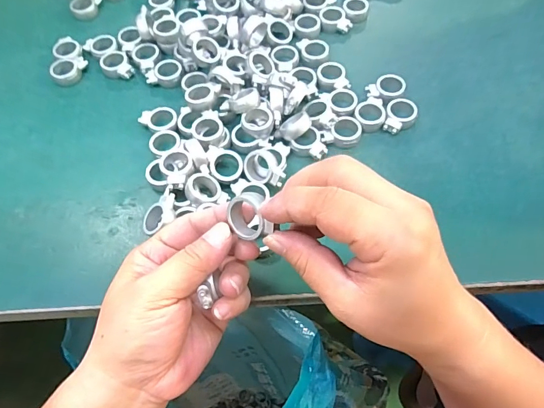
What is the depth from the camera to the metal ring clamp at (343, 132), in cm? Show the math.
Edge pixels: (324, 132), (362, 132)
Actual size across the view ≈ 3.2 cm
Apparent size = 362 - 324 = 38 px
Focal length ≈ 390 px
Depth = focal length * actual size / apparent size = 390 * 3.2 / 38 = 32.8 cm
